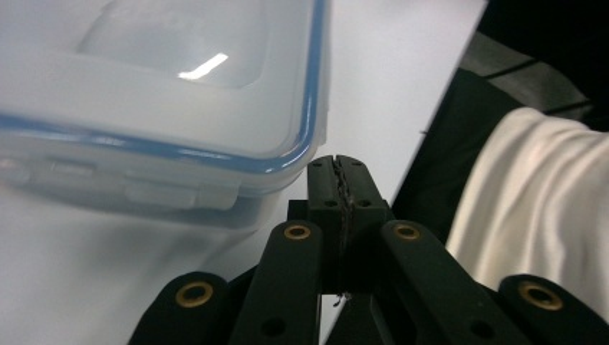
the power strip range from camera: power strip not found
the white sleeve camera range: 7.8 inches
